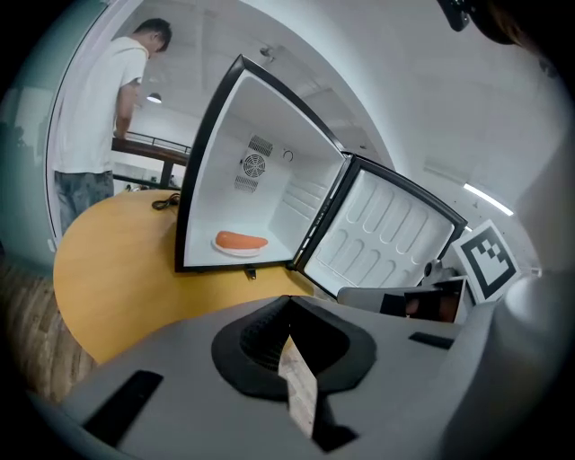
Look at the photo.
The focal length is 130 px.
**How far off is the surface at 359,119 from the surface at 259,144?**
1647 mm.

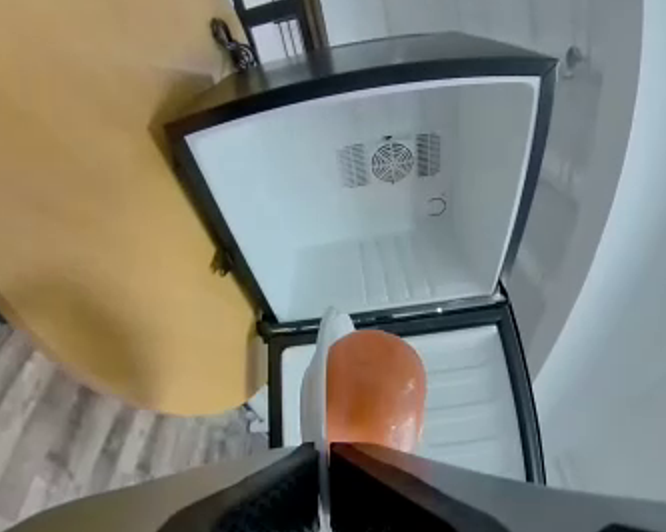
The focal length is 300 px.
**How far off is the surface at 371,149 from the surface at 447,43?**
226 mm.

